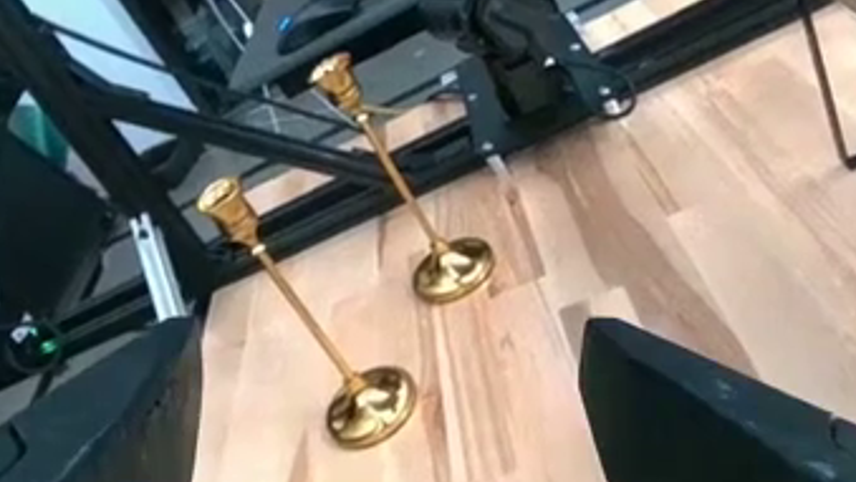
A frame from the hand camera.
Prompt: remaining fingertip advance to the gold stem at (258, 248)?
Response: 35.7 cm.

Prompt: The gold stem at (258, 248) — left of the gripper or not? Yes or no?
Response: Yes.

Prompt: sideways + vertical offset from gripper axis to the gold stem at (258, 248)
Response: Left by 5.4 cm, then down by 14.1 cm.

